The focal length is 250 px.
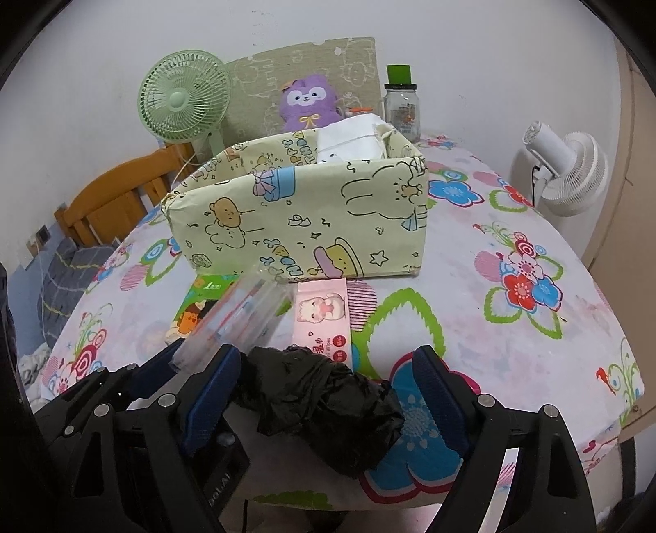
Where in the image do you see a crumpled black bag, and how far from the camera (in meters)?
(323, 410), 0.106 meters

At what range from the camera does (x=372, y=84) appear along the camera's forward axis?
509mm

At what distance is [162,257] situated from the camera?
0.987 feet

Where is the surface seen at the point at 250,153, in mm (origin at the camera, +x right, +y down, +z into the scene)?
(-93, -156, 273)

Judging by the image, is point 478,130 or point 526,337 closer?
point 526,337

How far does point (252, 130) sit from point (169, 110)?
0.946 ft

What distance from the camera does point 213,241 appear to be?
183 mm

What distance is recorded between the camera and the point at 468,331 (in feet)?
0.521

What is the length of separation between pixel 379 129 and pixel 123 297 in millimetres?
365

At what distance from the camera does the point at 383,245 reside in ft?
0.588

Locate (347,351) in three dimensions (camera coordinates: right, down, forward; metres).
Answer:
(0.014, 0.045, 0.157)

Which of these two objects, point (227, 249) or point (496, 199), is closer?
point (227, 249)

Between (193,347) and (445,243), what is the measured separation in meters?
0.232

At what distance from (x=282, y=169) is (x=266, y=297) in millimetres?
87

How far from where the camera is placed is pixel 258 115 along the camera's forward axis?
0.577m

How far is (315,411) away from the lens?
0.107 m

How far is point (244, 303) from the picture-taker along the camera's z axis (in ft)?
0.525

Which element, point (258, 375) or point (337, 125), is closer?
point (258, 375)
